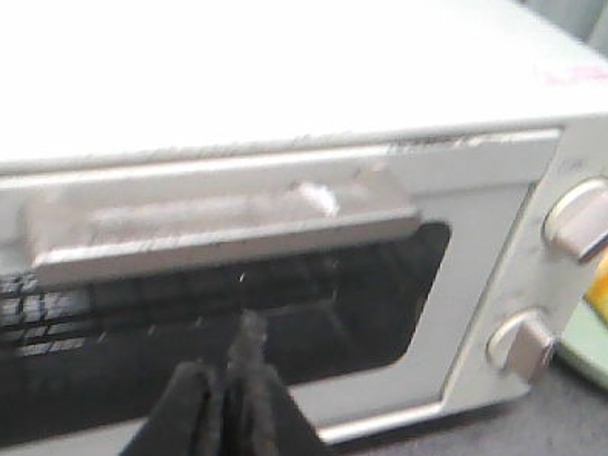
Operator: Camera distance of the surface at <20, 54>? Reply in plain English.
Robot: Approximately 0.272 m.
Operator: Is the surface at <322, 23> nearer to the point the photo was taken from than the surface at <254, 77>?
Robot: no
Operator: Give the depth of the surface at <459, 342> relative to the camera. Reply in plain English.
Robot: 0.392 m or so.
Operator: What is the true 3D distance from the surface at <459, 342> to the surface at <254, 77>? Reply in plain English.
Robot: They're about 0.181 m apart.
